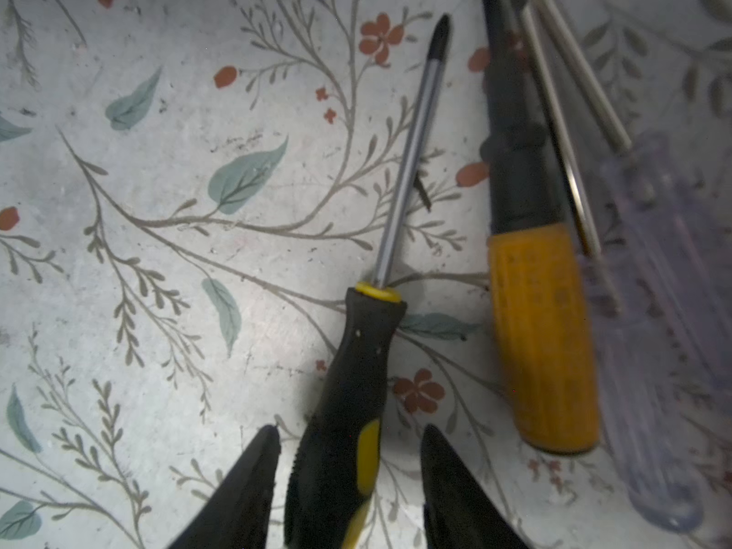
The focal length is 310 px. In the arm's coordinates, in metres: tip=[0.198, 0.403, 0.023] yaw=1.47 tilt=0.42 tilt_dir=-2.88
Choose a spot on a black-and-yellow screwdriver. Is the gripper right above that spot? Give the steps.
Black-and-yellow screwdriver: at (357, 351)
Going straight down, the gripper lands at: (346, 443)
Error right in the picture ≈ 0.004 m
Error up in the picture ≈ 0.029 m
Picture right, in the arm's axes = (cos(yaw), sin(yaw)) = (cos(1.47), sin(1.47)) = (0.101, 0.995)
Picture up, in the arm's axes = (-sin(yaw), cos(yaw)) = (-0.995, 0.101)
Move = error right × picture right + error up × picture up = 0.004 × (0.101, 0.995) + 0.029 × (-0.995, 0.101) = (-0.028, 0.007) m
Target = tip + move = (0.198, 0.403) + (-0.028, 0.007) = (0.170, 0.410) m
Distance to move = √((-0.028)² + 0.007²) = 0.029 m
Lined up (within 0.02 m)? 0.029 ≥ 0.02, so no
